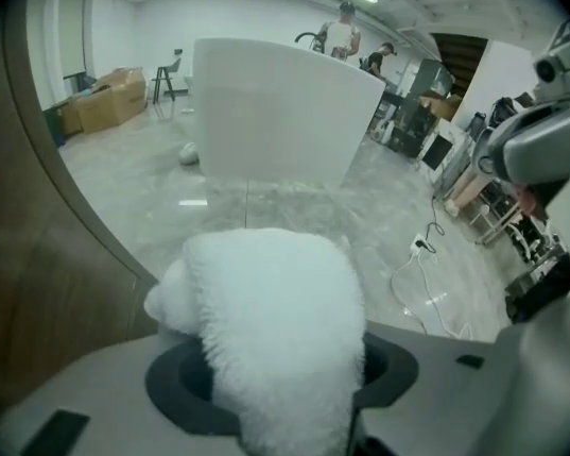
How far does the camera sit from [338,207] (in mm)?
767

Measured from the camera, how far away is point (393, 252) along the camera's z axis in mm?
647

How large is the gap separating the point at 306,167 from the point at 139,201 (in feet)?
2.527

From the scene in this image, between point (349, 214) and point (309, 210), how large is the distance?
0.216 metres

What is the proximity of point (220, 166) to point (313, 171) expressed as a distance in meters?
0.450

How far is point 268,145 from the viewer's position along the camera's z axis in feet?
2.134

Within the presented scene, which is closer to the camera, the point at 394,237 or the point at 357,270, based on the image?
the point at 357,270

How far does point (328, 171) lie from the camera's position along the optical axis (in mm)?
804

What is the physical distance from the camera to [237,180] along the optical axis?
737 millimetres

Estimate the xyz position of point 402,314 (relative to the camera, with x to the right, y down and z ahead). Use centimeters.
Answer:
(42.9, 30.6, 45.8)

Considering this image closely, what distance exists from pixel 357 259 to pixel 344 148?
20.85 inches

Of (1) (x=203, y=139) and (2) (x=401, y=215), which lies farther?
(2) (x=401, y=215)

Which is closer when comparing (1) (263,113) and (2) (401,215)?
(1) (263,113)

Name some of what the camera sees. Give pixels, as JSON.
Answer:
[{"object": "towel", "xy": [270, 345]}]

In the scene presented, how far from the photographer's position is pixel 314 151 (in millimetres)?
711

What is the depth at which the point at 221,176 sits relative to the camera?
72.1 centimetres

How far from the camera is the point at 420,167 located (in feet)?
6.615

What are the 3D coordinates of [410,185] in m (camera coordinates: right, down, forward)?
(1.237, -0.437, 1.344)
